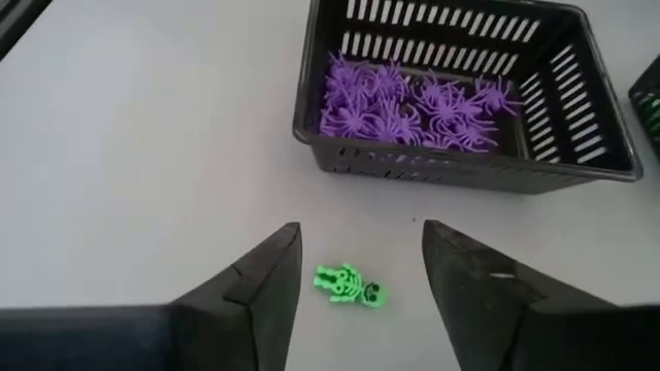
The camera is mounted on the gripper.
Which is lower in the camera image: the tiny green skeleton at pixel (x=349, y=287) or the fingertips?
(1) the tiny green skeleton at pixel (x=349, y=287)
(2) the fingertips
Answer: 1
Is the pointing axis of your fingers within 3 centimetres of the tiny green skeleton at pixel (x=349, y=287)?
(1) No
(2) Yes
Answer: 1
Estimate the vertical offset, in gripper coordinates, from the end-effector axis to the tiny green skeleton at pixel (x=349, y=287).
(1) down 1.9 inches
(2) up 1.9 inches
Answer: 1
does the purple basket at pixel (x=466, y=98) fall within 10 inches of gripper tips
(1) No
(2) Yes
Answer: 2
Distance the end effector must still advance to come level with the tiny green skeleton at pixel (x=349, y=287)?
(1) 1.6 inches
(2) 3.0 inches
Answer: 1
